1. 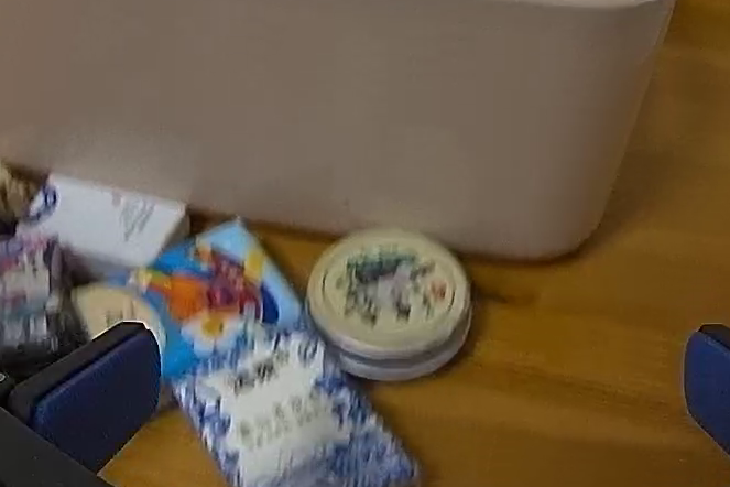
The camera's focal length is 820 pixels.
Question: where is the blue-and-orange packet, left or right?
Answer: left

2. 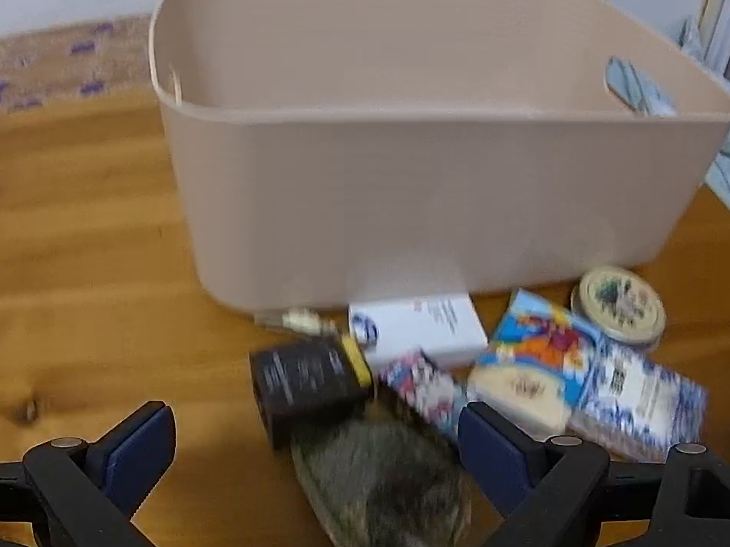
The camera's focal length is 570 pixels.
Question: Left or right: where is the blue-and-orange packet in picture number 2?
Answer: right

